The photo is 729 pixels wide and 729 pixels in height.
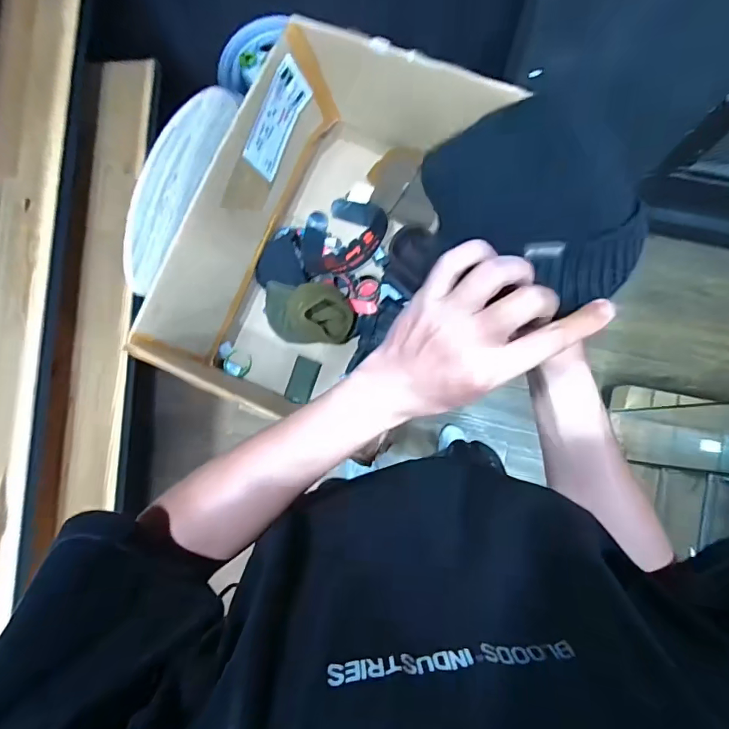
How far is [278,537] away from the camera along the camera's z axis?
330 millimetres

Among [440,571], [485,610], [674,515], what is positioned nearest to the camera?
[485,610]

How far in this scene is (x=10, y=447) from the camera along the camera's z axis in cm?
71.5

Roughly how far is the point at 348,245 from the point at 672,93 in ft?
2.400

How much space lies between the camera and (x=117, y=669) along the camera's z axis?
0.686 feet

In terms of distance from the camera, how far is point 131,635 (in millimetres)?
238

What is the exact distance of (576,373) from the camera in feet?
1.195

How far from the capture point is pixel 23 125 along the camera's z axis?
31.07 inches

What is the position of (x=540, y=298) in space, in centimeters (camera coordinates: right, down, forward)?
(9.7, -3.6, 24.4)

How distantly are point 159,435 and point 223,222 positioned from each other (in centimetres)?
98.7

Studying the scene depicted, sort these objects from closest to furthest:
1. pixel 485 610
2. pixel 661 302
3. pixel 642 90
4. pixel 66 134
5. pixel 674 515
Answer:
pixel 485 610, pixel 66 134, pixel 642 90, pixel 674 515, pixel 661 302

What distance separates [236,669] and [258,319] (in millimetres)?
962

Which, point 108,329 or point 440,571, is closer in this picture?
point 440,571

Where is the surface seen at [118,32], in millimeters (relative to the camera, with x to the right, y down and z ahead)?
(-512, -692, 960)

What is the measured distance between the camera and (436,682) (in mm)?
196

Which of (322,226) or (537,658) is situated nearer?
(537,658)

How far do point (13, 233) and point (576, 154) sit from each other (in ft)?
3.744

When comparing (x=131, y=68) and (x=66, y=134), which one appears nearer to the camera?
(x=66, y=134)

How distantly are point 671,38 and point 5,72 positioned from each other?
120.6cm

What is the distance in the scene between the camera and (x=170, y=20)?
3.210ft

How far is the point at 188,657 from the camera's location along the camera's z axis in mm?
225

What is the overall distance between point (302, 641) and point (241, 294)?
0.945 meters

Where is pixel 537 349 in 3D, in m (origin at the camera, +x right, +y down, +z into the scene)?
(0.101, -0.008, 0.257)
